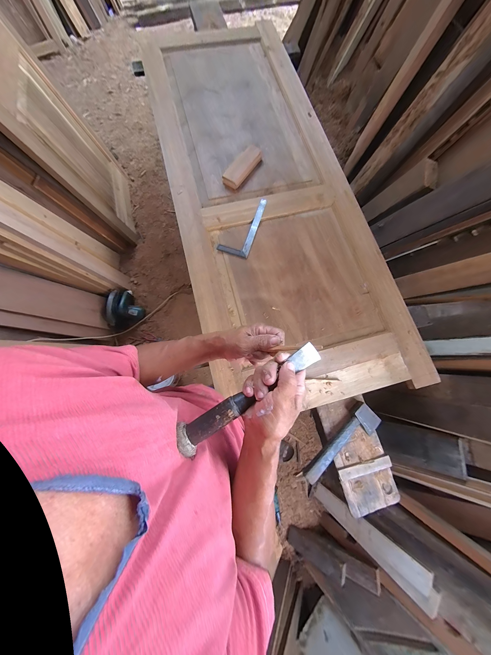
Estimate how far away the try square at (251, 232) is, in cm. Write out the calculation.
Edges: (266, 199), (217, 250)
True size across the line of sight: about 30.4 cm
Size in the image = sqrt((266 - 217)^2 + (250 - 199)^2) = 71 px
Focal length: about 210 px
Distance from the camera = focal length * true size / size in the image = 210 * 30.4 / 71 = 89.9 cm
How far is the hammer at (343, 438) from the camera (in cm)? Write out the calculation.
Edges: (374, 412), (305, 481)
True size across the line of sight: about 34.1 cm
Size in the image = sqrt((374 - 305)^2 + (481 - 412)^2) = 98 px
Distance from the camera = focal length * true size / size in the image = 210 * 34.1 / 98 = 73.1 cm
